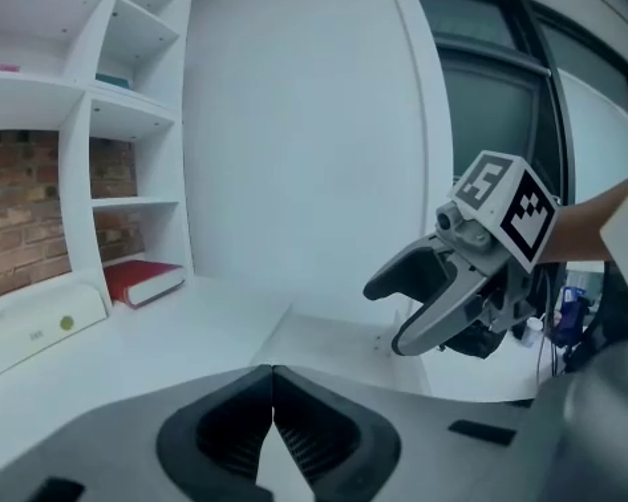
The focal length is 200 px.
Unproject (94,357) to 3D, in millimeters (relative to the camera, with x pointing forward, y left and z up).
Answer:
(169, 333, -165)

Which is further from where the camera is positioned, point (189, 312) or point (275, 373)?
point (189, 312)

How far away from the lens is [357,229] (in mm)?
754

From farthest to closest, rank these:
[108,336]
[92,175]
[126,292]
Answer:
1. [92,175]
2. [126,292]
3. [108,336]

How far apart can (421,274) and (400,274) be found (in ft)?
0.082

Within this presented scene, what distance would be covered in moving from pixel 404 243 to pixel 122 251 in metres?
1.059

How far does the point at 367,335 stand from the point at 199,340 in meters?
0.365

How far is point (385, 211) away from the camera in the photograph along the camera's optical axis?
0.729 meters

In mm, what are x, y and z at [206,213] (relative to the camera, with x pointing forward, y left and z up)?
(850, 498, 189)

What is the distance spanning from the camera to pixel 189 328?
302 mm

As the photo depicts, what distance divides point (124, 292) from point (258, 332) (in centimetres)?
31.5

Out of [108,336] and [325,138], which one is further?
[325,138]

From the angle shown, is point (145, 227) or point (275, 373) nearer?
point (275, 373)

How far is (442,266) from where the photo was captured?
0.206 metres

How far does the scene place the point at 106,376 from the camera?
15.0 cm

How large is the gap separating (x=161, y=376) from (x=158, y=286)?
279 mm

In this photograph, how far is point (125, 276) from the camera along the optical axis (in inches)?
14.10

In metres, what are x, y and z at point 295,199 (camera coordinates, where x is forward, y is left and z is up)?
(0.767, 0.068, 0.198)

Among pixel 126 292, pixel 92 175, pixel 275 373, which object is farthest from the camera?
pixel 92 175

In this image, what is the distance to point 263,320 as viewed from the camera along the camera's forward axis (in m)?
0.365

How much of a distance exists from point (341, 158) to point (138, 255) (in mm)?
826

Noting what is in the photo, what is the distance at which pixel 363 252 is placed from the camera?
767 mm

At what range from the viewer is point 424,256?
0.222 m
